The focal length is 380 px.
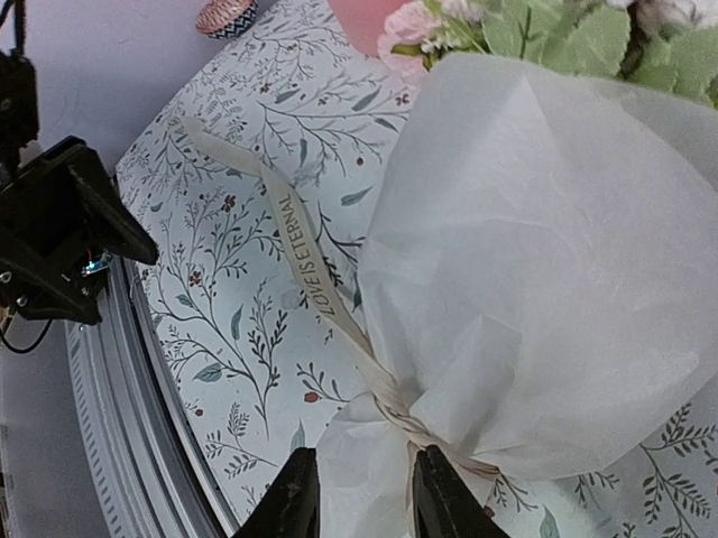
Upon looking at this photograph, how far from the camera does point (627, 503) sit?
131 mm

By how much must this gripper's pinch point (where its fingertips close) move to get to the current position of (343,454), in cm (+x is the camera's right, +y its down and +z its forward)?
(-0.9, 3.1, 6.2)

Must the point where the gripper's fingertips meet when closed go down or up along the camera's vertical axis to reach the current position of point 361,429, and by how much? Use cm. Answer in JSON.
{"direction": "down", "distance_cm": 2.1}

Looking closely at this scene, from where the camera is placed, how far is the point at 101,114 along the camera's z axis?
529mm

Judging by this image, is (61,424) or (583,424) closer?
(583,424)

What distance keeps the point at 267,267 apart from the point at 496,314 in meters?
0.197

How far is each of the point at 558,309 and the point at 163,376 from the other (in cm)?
31.1

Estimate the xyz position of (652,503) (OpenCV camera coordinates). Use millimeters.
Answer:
(143, 117, 124)

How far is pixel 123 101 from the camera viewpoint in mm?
541

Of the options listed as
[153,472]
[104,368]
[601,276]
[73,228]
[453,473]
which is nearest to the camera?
[453,473]

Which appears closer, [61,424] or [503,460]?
[503,460]

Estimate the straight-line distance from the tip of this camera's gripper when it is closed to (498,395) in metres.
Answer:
0.068

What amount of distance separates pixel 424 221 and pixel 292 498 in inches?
4.19

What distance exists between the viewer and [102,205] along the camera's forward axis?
6.74 inches

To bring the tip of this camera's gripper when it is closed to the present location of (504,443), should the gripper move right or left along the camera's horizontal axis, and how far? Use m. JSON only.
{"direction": "right", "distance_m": 0.054}

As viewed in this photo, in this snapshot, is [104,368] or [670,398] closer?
[670,398]

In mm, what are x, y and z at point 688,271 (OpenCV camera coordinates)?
(100, 2, 87)

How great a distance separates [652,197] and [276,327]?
235mm

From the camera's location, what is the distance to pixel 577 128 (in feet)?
0.345

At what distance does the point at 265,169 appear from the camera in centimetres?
33.6

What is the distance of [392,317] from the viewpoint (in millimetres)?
162

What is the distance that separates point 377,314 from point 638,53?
0.152 metres

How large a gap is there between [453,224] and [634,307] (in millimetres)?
69

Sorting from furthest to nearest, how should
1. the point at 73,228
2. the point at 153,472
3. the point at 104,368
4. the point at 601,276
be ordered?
the point at 104,368 > the point at 153,472 > the point at 73,228 > the point at 601,276

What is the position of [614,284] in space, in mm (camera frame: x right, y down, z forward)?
(78, 5, 100)

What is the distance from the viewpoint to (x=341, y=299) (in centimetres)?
24.8

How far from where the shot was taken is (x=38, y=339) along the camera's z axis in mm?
401
